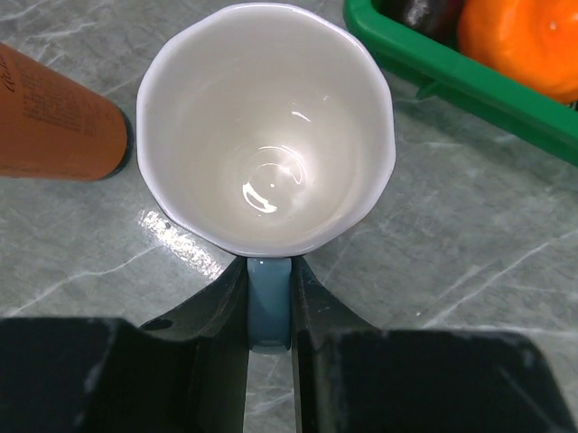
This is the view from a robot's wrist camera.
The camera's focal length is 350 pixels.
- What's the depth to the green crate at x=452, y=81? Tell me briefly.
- Roughly 174 millimetres from the viewpoint.
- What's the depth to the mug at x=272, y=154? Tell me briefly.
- Roughly 118 millimetres from the viewpoint.
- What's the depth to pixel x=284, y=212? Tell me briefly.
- Roughly 116 millimetres from the viewpoint.
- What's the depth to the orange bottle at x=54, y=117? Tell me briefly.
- Roughly 151 millimetres from the viewpoint.
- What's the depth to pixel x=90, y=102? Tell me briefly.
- Roughly 184 millimetres from the viewpoint.
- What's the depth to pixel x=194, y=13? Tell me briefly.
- Roughly 226 millimetres from the viewpoint.
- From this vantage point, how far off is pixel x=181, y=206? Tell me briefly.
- About 105 millimetres from the camera.
